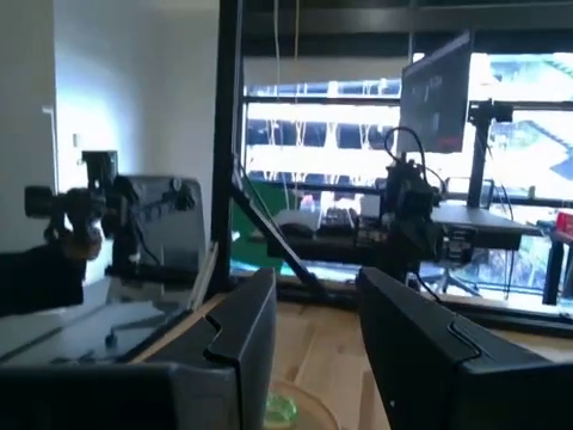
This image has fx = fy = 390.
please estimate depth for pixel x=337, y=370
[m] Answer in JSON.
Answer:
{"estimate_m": 0.549}
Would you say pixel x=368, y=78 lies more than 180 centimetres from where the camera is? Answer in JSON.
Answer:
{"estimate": true}
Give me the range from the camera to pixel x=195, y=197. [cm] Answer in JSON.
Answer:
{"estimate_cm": 112.9}
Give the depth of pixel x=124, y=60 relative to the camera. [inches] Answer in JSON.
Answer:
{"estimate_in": 111.6}
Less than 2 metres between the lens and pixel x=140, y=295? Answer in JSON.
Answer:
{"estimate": true}
